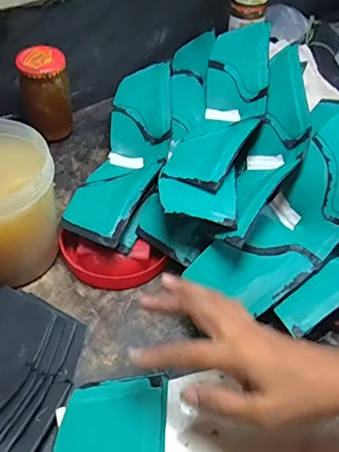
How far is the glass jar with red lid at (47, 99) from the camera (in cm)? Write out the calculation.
Opposite edges: (36, 45), (56, 142)
True span: about 13.0 cm
Span in pixels = sqrt((56 - 36)^2 + (142 - 45)^2) = 99 px
Focal length: about 460 px
Depth = focal length * true span / span in pixels = 460 * 13.0 / 99 = 60.4 cm
